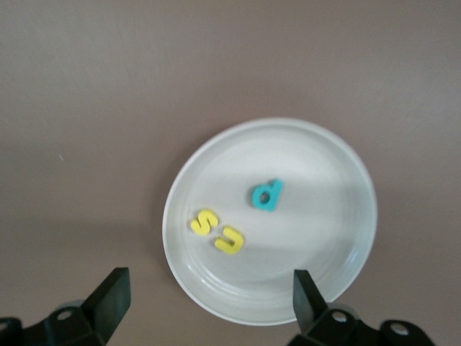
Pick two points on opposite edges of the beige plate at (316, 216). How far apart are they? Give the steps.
Actual size ≈ 19.9 cm
Opposite edges: (172, 271), (366, 170)
Size in pixels = √((366 − 172)² + (271 − 170)²) = 219 px
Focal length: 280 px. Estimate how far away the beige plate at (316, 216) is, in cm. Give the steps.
Distance from the camera = focal length × actual size ÷ size in pixels = 280 × 19.9 ÷ 219 = 25.4 cm
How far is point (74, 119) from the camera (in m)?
0.244
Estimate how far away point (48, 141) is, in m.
0.246
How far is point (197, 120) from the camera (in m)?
0.252
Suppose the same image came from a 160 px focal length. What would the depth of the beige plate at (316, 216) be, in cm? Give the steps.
Distance from the camera = focal length × actual size ÷ size in pixels = 160 × 19.9 ÷ 219 = 14.5 cm
